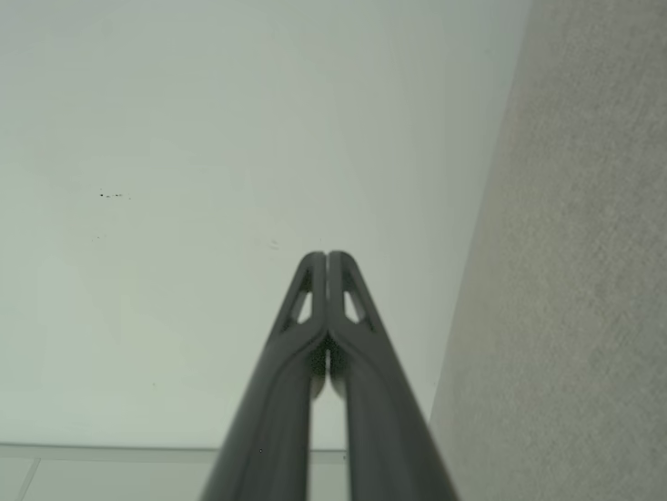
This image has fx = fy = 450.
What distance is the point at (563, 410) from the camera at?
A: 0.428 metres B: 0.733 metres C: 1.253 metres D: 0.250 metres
D
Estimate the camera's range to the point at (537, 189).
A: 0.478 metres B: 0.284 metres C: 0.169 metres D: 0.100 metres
B
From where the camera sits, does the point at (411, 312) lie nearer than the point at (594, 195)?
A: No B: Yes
A
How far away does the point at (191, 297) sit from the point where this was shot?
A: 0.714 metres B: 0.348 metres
A
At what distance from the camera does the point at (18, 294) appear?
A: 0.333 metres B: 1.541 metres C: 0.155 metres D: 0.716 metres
D
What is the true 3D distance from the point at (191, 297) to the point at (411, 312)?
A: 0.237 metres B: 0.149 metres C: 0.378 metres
C
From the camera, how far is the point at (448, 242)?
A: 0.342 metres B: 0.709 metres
B
